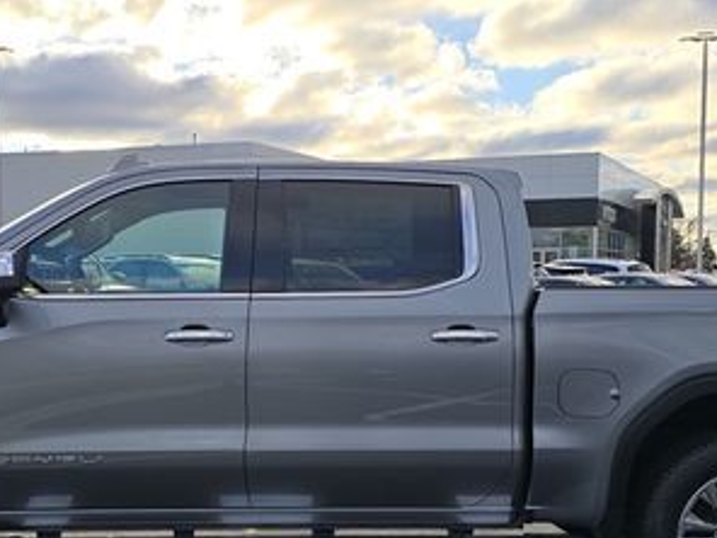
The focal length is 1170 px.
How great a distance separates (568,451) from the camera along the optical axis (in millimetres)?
5147

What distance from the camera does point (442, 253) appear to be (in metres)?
5.30

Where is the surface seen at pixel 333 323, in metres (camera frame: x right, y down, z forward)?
(-0.11, 0.24, 5.09)

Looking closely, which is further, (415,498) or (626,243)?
(626,243)

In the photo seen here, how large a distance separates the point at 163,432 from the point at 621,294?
210cm

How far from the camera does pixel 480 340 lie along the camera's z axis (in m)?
5.11

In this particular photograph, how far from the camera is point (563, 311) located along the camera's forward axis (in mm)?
5175

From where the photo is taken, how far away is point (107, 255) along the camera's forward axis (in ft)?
17.0

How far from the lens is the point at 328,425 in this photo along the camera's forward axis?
5062mm

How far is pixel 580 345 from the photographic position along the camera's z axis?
5150 mm

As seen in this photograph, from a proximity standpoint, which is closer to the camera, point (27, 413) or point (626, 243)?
point (27, 413)

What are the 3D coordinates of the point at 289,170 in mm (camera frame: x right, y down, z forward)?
(-321, -449, 5411)

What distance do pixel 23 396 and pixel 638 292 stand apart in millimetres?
2724

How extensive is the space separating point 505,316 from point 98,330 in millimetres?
1774

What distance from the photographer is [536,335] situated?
5144 mm

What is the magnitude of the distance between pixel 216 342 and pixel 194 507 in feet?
2.43

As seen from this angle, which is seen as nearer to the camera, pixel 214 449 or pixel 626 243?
pixel 214 449

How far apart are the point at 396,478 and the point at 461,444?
0.32 meters

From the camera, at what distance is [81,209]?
5204 millimetres

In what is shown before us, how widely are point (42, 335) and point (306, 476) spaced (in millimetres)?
1299

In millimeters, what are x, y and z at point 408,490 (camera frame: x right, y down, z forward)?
(217, 973, 5101)
